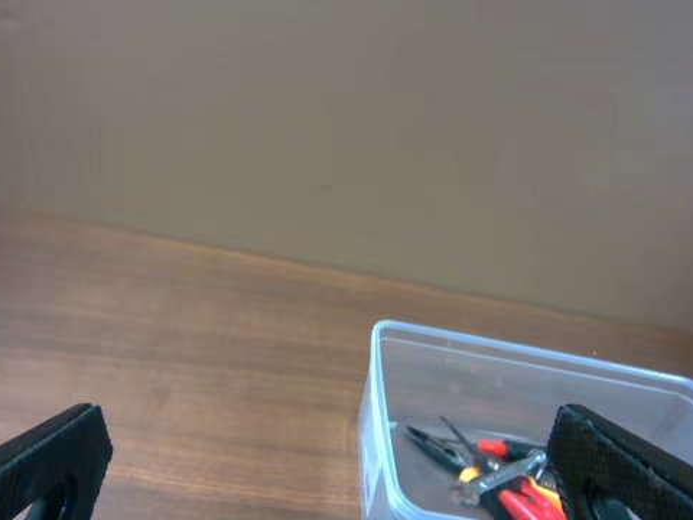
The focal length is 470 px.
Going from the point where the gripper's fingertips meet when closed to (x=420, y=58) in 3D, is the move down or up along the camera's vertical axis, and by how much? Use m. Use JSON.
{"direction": "up", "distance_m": 0.273}

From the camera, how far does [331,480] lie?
1.186ft

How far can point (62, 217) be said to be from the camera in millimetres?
625

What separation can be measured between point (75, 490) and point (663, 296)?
2.752 ft

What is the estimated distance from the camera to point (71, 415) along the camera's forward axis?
8.3 centimetres

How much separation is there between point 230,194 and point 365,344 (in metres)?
0.271

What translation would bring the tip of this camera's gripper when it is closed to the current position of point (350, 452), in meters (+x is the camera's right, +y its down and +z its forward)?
(0.007, 0.127, 0.295)

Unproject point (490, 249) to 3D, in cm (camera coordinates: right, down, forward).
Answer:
(20.5, -1.5, 67.8)

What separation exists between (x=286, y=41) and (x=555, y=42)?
0.316 meters

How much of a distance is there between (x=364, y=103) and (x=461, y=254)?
256 mm

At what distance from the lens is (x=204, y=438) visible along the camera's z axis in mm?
367

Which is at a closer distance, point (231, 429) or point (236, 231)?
point (231, 429)

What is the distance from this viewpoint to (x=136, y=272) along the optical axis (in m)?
0.554

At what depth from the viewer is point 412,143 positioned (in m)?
0.604

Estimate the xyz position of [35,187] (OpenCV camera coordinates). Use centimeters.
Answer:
(-41.3, -9.7, 60.5)

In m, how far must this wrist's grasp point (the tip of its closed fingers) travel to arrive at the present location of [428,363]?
0.320

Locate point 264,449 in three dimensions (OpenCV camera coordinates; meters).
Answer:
(-0.066, 0.152, 0.373)

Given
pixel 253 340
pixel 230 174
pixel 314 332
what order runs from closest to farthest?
1. pixel 253 340
2. pixel 314 332
3. pixel 230 174

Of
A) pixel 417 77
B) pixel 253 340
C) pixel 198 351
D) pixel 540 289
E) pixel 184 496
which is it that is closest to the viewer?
pixel 184 496

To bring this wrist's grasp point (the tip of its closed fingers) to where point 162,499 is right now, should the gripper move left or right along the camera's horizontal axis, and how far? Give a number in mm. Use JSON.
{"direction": "left", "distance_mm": 123}

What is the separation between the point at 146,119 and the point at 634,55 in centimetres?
59.8

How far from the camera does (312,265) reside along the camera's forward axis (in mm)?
673

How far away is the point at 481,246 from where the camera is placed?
0.675 m

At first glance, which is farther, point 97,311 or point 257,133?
point 257,133

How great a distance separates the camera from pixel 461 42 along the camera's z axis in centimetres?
55.2

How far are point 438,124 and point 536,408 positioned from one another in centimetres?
35.2

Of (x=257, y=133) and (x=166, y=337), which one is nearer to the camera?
(x=166, y=337)
